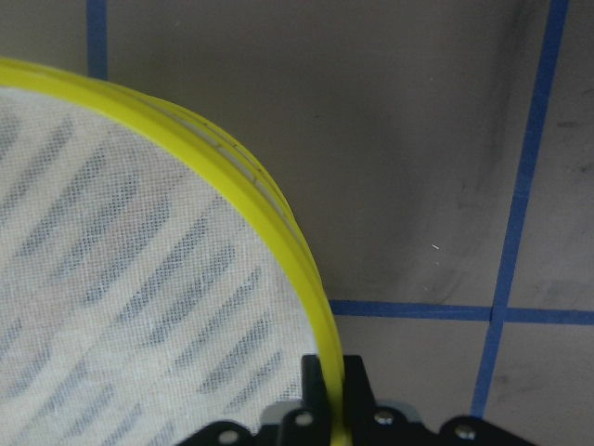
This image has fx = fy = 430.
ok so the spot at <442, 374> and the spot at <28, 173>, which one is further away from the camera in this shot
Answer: the spot at <442, 374>
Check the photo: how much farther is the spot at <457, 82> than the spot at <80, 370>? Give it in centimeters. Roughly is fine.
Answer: roughly 6 cm
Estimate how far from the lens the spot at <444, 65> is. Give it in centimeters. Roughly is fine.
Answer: roughly 23 cm
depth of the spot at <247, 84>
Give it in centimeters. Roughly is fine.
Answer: roughly 23 cm
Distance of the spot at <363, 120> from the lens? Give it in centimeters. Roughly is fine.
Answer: roughly 24 cm
